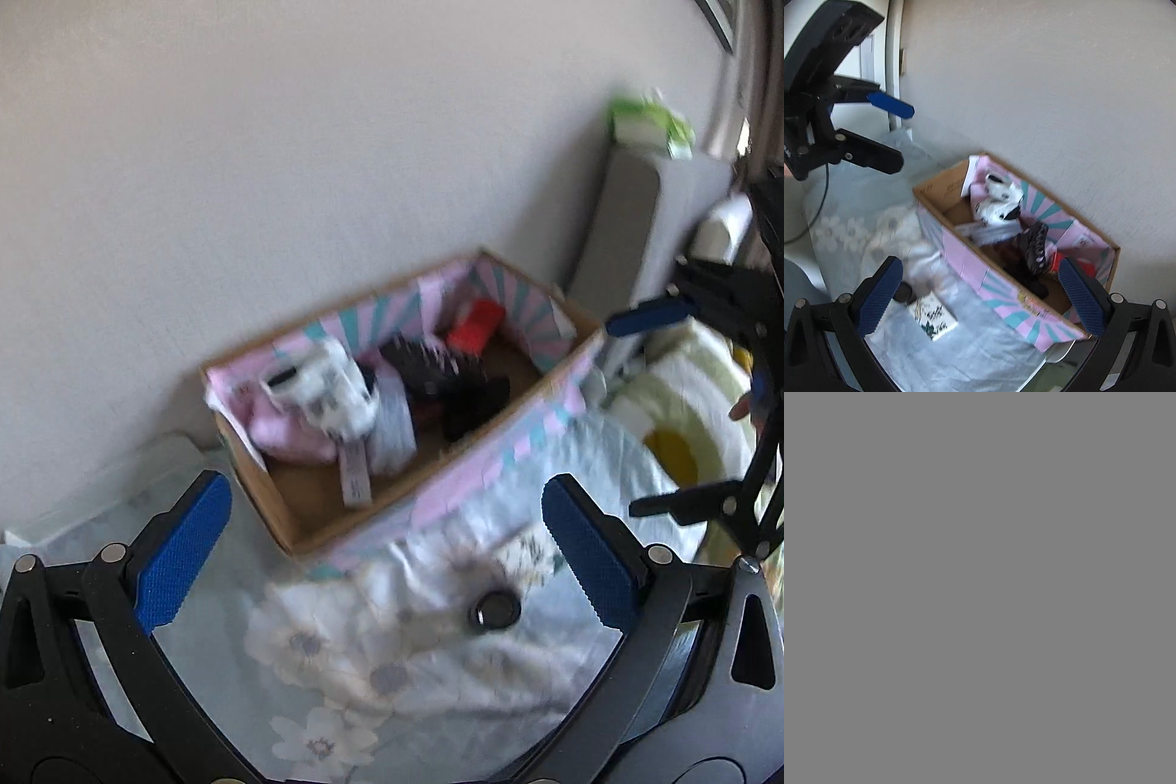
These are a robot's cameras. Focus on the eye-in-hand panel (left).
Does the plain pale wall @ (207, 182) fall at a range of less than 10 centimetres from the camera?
Nope.
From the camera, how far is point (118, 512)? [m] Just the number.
0.300
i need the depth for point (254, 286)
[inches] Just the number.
11.0
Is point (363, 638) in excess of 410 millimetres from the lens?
Nope.
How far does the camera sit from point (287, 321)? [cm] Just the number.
31.2
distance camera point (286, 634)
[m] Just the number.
0.249
